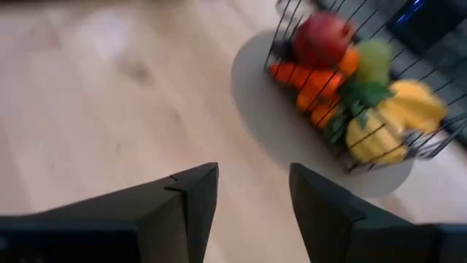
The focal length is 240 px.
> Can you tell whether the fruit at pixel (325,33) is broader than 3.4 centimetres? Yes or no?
yes
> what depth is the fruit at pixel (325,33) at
Approximately 12.8 inches.
